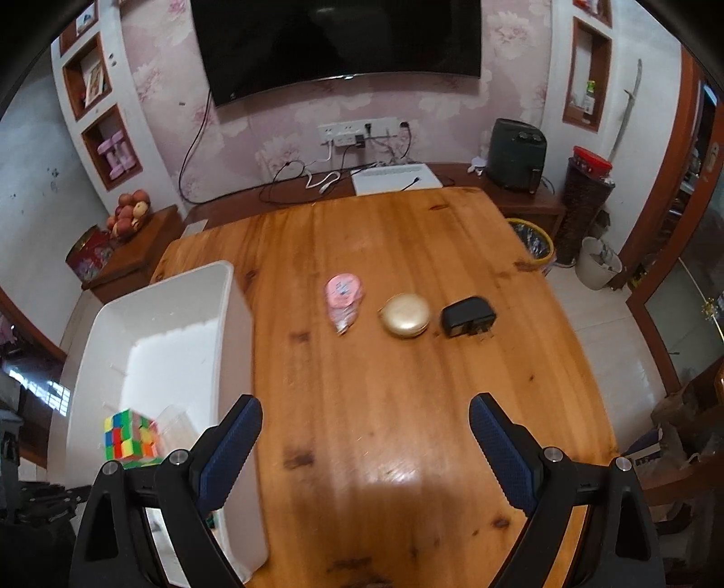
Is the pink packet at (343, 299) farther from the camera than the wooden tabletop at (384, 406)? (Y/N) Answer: Y
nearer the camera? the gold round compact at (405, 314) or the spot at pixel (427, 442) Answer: I'd say the spot at pixel (427, 442).
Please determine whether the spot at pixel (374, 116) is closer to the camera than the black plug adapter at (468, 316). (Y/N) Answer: N
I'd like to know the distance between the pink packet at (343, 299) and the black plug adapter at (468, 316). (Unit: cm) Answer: approx 14.3 centimetres
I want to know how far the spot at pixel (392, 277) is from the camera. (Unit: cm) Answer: Looks like 36.3 centimetres.
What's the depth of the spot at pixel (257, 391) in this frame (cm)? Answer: Depth: 28.4 centimetres.
